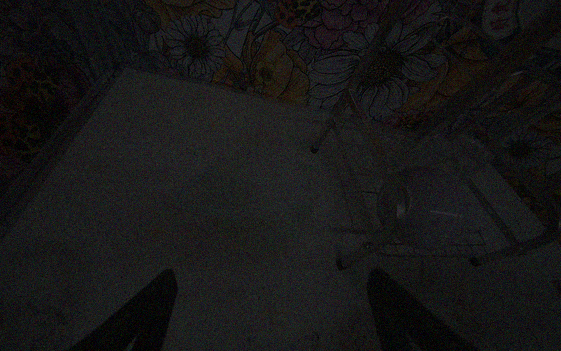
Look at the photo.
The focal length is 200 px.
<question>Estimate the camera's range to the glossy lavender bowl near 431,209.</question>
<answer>Roughly 24.8 cm.</answer>
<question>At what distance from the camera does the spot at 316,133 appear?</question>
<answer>Roughly 49.1 cm.</answer>
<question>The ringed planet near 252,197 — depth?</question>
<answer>Roughly 33.8 cm.</answer>
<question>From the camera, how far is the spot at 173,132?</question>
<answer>Roughly 37.0 cm.</answer>
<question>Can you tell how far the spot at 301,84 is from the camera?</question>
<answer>Roughly 53.5 cm.</answer>
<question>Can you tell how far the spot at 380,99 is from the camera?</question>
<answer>Roughly 58.5 cm.</answer>
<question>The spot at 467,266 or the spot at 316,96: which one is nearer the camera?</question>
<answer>The spot at 467,266.</answer>
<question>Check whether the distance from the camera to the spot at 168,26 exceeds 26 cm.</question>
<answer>Yes.</answer>
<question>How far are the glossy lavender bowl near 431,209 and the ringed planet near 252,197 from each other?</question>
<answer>Roughly 25.3 cm.</answer>
